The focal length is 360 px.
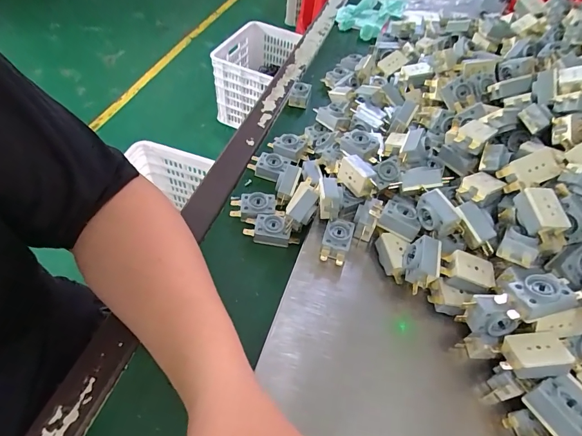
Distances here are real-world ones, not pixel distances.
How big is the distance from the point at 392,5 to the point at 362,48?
0.162 metres

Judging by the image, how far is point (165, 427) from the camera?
27.5 centimetres

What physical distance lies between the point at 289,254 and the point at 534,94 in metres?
0.309

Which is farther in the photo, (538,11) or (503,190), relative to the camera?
(538,11)

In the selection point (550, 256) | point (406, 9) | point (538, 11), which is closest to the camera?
point (550, 256)

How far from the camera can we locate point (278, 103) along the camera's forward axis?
52.5 cm

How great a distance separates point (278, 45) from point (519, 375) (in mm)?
1840

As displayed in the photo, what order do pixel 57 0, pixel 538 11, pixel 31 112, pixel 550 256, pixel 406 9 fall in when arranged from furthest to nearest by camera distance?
pixel 406 9, pixel 57 0, pixel 538 11, pixel 550 256, pixel 31 112

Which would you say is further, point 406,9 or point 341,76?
point 406,9

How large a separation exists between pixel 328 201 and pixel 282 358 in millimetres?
144

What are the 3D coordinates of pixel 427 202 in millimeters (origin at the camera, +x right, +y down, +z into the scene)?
(121, -14, 322)

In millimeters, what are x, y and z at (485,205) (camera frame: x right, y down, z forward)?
(176, -11, 330)

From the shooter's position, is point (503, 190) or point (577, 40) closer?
point (503, 190)

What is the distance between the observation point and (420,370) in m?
0.306

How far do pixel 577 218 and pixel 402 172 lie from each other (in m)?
0.147

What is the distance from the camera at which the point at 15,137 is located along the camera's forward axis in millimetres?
235

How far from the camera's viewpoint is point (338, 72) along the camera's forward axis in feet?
1.812

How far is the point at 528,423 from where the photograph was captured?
10.48 inches

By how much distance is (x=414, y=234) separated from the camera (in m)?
0.333

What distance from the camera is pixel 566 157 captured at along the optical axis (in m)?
0.329

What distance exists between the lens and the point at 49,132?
0.828ft

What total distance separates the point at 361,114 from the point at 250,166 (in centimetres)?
15.2

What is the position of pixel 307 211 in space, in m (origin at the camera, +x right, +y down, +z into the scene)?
(0.016, -0.006, 0.352)
